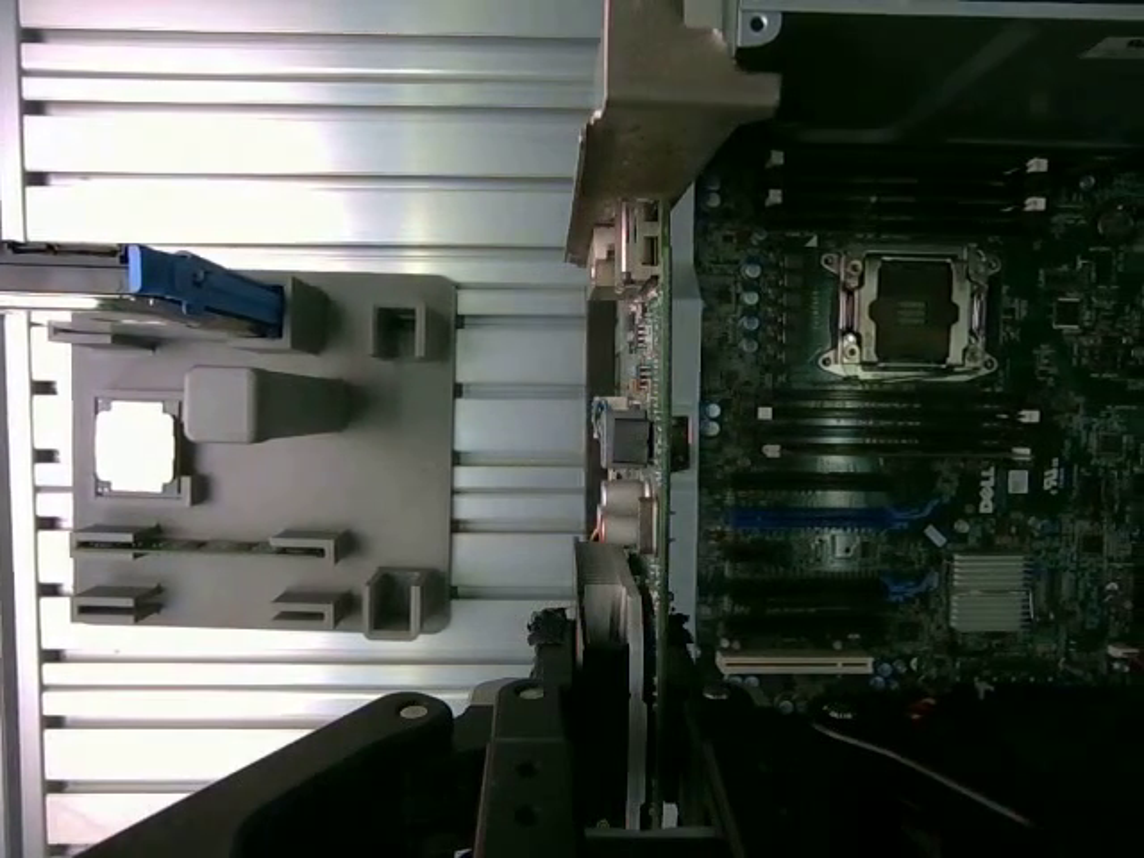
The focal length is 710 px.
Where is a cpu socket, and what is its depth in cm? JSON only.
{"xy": [912, 302], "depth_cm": 38.7}
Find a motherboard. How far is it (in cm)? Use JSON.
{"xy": [919, 428], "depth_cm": 39.3}
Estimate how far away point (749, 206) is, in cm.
38.3
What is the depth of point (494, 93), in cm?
39.7
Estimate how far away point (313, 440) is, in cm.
40.5
